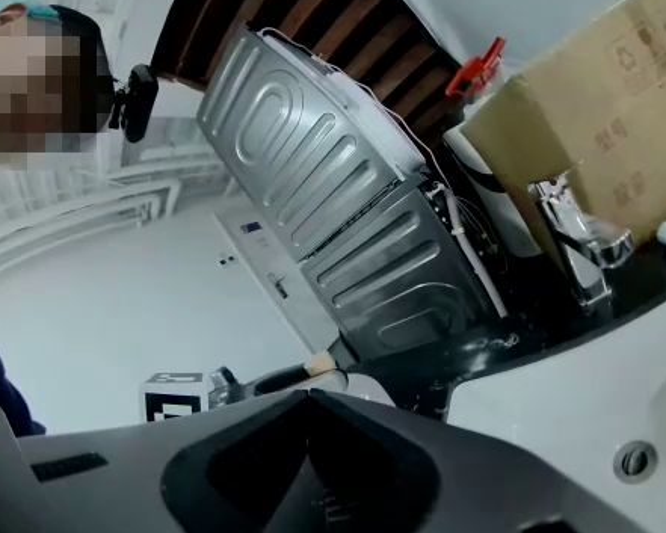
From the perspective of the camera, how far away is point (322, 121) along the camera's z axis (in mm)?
597

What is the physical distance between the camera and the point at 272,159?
717 millimetres

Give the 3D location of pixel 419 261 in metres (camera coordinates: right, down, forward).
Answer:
(0.239, -0.013, 0.619)

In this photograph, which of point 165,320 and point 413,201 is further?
point 165,320

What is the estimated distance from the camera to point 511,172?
16.46 inches

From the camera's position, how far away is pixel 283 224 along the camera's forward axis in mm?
798

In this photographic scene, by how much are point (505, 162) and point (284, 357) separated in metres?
2.238

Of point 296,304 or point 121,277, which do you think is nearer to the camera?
point 121,277

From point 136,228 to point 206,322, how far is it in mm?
1118

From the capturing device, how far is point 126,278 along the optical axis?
1.476 metres

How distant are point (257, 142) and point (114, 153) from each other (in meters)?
1.337

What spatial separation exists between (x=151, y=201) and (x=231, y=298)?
3.857 ft

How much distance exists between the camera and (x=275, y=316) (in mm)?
2299

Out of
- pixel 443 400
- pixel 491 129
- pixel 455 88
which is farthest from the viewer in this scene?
pixel 455 88

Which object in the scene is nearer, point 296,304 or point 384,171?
point 384,171

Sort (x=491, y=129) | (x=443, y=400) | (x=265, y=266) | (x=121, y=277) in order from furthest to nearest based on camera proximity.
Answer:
(x=265, y=266) → (x=121, y=277) → (x=491, y=129) → (x=443, y=400)

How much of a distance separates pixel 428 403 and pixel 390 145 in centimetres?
59.4

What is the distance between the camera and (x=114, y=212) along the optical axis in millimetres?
1414

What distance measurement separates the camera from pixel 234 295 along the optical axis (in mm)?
2101

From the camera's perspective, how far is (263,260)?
252.1 cm

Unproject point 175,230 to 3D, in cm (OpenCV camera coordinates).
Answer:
(-155.3, -37.1, 196.0)

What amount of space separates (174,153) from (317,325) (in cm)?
223.6

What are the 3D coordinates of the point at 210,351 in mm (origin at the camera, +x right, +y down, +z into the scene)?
(-1034, 723, 1713)
